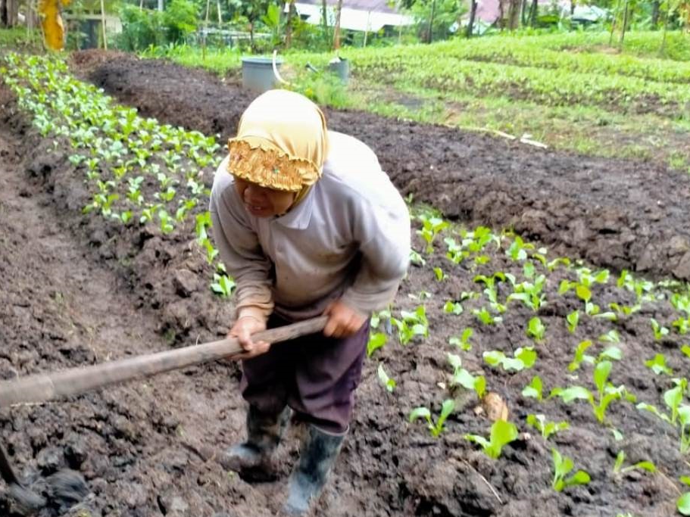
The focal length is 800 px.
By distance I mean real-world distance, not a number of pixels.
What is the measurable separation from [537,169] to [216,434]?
5.50m

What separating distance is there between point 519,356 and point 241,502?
1.58 metres

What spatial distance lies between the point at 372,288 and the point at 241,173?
2.37 ft

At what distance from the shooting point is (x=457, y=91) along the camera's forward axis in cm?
1412

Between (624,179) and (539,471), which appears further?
(624,179)

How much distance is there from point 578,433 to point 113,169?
16.7 ft

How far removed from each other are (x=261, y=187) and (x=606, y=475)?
185 cm

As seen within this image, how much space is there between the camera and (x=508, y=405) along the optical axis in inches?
144

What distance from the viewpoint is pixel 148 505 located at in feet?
9.43

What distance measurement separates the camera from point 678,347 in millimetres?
4445

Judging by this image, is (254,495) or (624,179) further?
(624,179)

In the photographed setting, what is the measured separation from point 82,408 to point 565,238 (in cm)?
452

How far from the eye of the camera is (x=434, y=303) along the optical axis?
16.0 feet

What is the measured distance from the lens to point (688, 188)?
7.56 meters

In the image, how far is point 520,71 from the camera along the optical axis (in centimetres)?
1540

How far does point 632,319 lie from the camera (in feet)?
15.4

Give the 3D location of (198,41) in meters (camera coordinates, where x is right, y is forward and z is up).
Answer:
(-4.18, 23.05, 6.22)

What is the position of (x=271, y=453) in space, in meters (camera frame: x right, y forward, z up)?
(-0.30, 3.27, -0.79)

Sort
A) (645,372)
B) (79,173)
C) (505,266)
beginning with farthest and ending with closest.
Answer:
(79,173) > (505,266) > (645,372)

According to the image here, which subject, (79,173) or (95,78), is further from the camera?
(95,78)

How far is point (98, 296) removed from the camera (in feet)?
17.5

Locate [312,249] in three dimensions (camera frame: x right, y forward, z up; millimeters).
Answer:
(-107, 2643, 30)

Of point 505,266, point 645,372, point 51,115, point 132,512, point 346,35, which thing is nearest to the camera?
point 132,512
